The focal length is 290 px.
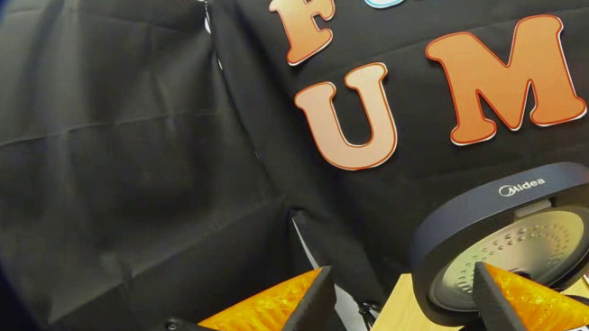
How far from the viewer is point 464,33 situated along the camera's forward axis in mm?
525

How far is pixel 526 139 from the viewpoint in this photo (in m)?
0.512

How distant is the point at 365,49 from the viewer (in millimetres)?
721

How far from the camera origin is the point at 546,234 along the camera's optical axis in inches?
7.62

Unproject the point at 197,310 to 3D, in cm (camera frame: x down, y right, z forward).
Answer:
(42.1, -29.2, 64.8)

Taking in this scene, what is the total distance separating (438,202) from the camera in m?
0.723

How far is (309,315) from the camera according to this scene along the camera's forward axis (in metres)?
0.112

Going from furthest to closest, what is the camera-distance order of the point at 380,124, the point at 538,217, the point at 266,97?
the point at 266,97, the point at 380,124, the point at 538,217

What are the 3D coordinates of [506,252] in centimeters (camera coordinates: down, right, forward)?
(10.8, 20.2, 22.0)

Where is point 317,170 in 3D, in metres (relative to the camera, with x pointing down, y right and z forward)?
(0.022, 0.083, 1.034)

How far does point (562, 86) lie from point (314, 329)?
0.711 metres

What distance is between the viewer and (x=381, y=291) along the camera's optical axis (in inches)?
43.71

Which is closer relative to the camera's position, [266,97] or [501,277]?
[501,277]

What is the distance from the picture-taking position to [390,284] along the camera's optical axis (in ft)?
3.424

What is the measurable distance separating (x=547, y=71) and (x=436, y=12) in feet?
1.081

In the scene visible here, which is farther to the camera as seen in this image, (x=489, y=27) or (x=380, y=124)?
(x=380, y=124)

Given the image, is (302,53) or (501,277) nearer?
(501,277)

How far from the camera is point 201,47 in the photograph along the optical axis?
3.322 feet

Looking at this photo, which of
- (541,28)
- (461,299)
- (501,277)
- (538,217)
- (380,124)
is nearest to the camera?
(501,277)

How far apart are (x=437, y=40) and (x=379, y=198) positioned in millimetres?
554

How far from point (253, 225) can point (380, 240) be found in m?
0.441

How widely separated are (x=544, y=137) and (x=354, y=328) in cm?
138.5

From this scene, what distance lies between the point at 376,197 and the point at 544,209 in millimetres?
716
